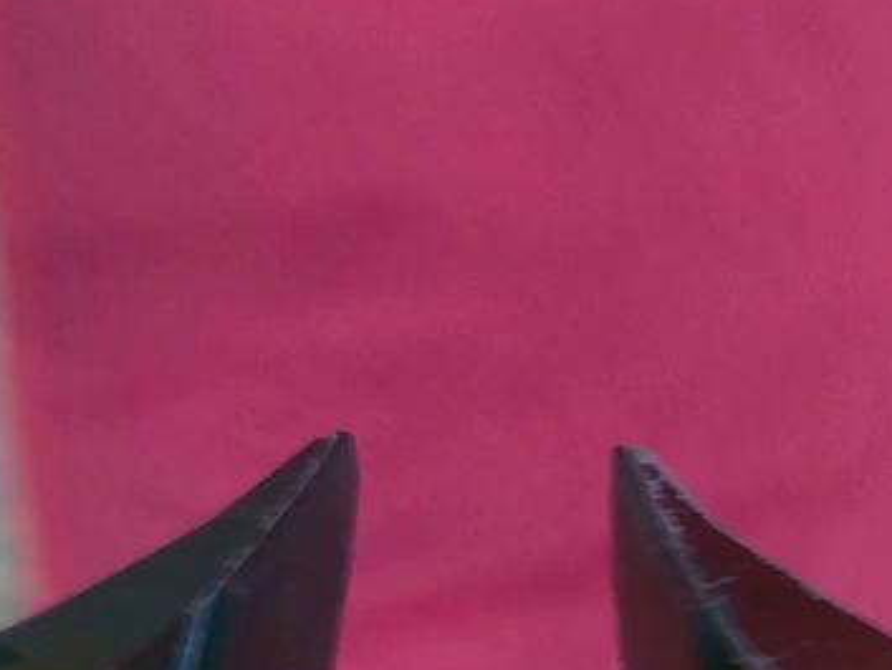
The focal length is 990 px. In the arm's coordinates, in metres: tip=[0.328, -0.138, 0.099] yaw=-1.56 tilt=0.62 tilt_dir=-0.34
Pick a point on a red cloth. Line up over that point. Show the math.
Red cloth: pixel (784, 89)
Going straight down, the gripper lands at: (403, 312)
Offset right in the picture ≈ 0.093 m
Offset up in the picture ≈ 0.050 m
Picture right, in the arm's axes = (cos(yaw), sin(yaw)) = (cos(-1.56), sin(-1.56)) = (0.011, -1.000)
Picture up, in the arm's axes = (-sin(yaw), cos(yaw)) = (1.000, 0.011)
Move = offset right * picture right + offset up * picture up = 0.093 * (0.011, -1.000) + 0.050 * (1.000, 0.011) = (0.051, -0.092) m
Goal = tip + move = (0.328, -0.138) + (0.051, -0.092) = (0.379, -0.230) m
Distance to move = sqrt(0.051^2 + (-0.092)^2) = 0.105 m
Lined up already (within 0.02 m)? 0.105 >= 0.02, so no
